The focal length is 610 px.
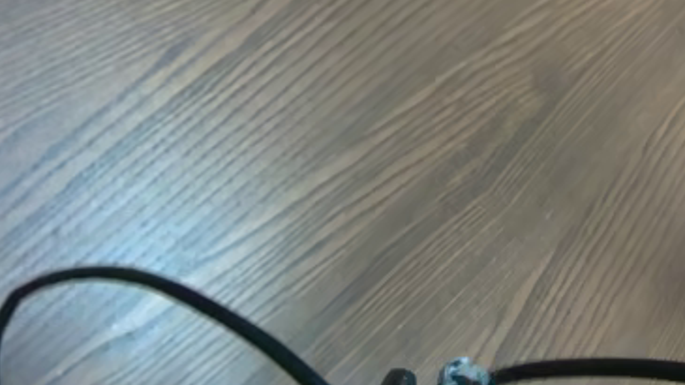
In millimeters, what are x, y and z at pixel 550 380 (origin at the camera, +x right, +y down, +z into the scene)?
(154, 139, 435)

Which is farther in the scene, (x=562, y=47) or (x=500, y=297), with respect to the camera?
(x=562, y=47)

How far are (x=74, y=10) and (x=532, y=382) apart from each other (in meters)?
0.392

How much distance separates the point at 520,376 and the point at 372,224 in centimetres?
15.4

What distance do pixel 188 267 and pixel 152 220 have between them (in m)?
0.035

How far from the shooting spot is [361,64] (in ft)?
1.501

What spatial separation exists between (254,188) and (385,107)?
11.7 centimetres

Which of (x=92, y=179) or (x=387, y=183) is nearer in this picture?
(x=92, y=179)

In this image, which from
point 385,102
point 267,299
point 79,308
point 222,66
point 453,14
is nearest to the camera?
point 79,308

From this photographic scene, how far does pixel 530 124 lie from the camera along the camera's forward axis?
0.495m

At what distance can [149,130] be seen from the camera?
39.5 centimetres

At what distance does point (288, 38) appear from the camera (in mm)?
444

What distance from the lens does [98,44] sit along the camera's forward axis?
15.75 inches

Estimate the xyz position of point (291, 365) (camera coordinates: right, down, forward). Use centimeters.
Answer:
(-2.9, 10.5, 38.1)

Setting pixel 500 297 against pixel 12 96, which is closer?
pixel 12 96

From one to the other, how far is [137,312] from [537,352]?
273mm

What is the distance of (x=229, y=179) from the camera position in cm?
40.2

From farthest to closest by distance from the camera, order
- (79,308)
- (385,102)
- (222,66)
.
(385,102) > (222,66) > (79,308)

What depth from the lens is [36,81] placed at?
15.05 inches

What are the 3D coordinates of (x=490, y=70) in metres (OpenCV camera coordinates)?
(0.124, -0.102, 0.497)

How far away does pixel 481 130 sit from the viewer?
1.563 ft

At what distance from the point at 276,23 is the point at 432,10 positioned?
13.3cm

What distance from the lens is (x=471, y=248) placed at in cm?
44.3
